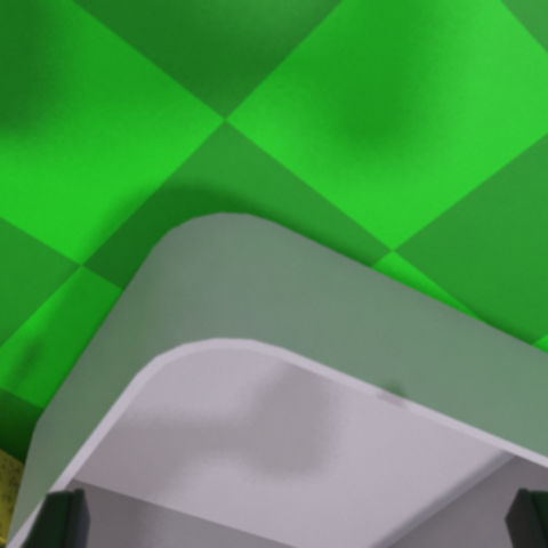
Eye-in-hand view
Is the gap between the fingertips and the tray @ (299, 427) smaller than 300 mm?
Yes
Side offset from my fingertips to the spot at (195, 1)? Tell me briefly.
Roughly 18 mm left.
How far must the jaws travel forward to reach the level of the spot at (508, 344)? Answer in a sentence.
I'd say 80 mm.
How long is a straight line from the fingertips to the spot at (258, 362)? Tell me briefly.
roughly 100 mm
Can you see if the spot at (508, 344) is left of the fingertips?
No
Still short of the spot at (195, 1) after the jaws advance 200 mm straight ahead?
No
